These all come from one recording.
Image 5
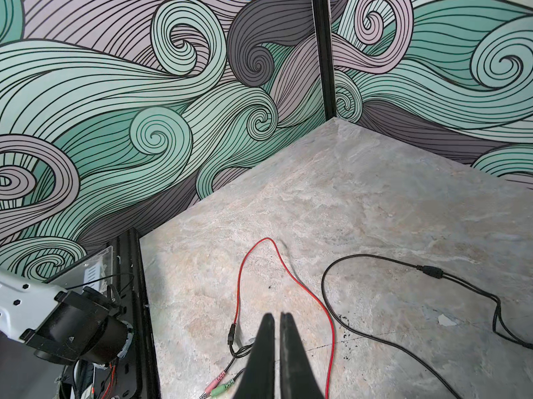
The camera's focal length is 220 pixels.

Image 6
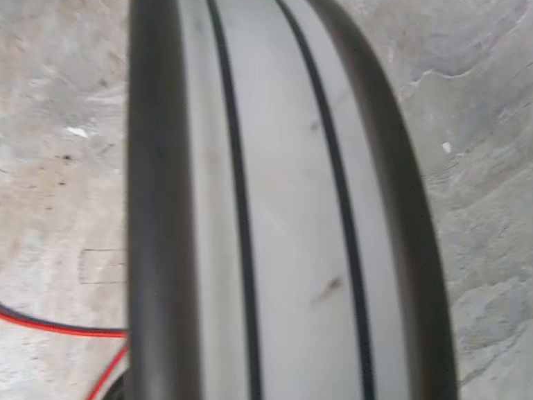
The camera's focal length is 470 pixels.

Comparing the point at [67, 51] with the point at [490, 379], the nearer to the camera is the point at [67, 51].
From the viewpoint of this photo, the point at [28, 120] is 29.1 cm away.
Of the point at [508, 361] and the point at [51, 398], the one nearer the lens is the point at [51, 398].
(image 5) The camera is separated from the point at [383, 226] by 43.9 cm.
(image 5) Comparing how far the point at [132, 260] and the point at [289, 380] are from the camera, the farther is the point at [132, 260].
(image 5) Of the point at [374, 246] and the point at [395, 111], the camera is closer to the point at [374, 246].
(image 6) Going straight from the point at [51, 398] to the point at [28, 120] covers 15.0 cm.
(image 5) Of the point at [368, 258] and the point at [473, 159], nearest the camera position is the point at [368, 258].
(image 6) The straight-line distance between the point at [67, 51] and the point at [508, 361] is 38.7 cm.
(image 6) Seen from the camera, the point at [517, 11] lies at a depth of 40.5 cm.
